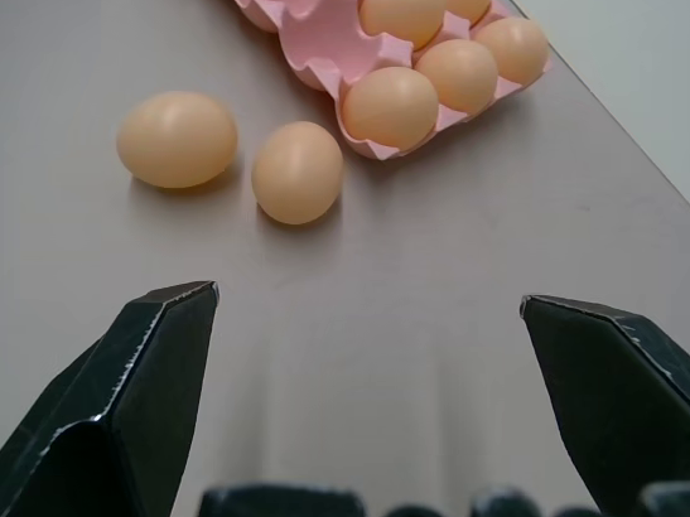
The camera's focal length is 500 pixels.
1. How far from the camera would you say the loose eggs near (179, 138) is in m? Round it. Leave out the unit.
0.20
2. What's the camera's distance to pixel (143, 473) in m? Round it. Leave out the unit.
0.06
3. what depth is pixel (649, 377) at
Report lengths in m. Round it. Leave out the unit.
0.07
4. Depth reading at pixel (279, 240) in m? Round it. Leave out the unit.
0.22
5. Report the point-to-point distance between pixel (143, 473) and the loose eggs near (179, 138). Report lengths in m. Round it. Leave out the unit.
0.16
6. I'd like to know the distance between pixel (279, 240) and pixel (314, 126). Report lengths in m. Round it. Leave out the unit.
0.05
